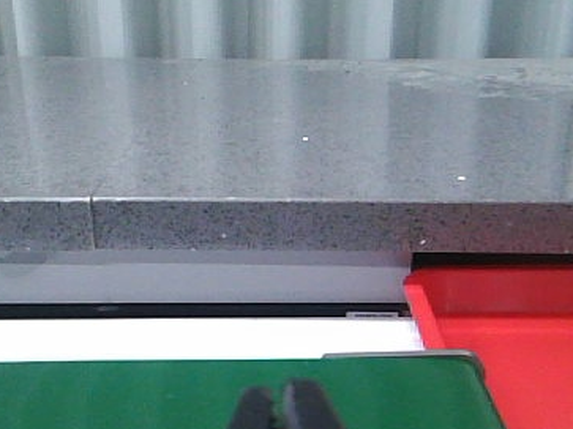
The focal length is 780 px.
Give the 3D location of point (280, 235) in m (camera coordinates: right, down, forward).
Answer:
(-0.004, 0.015, 0.531)

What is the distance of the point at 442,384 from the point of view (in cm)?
35.8

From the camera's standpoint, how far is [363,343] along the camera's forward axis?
531 mm

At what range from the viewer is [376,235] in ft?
1.744

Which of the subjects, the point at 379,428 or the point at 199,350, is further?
the point at 199,350

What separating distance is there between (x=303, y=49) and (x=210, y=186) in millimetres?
558

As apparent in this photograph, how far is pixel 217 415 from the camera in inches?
13.20

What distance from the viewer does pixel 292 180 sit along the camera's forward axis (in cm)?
56.2

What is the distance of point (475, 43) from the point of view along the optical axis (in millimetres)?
1064

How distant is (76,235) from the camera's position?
20.92 inches

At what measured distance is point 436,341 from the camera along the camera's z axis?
0.472m

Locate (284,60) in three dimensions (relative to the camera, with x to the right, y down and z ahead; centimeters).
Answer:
(-0.2, -20.8, 105.6)

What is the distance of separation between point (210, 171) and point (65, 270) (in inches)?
5.02

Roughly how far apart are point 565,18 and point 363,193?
0.657 m

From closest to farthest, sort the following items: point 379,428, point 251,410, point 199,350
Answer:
point 251,410, point 379,428, point 199,350

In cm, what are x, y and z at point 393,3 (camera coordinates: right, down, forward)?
(14.3, -28.1, 104.9)

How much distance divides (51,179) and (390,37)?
0.619 m

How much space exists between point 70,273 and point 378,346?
8.83 inches

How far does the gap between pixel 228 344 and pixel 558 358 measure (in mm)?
218

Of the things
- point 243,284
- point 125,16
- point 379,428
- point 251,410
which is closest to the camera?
point 251,410

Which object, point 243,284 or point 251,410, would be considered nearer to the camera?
point 251,410

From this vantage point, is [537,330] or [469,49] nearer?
[537,330]

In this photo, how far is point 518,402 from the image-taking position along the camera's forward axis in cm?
46.2
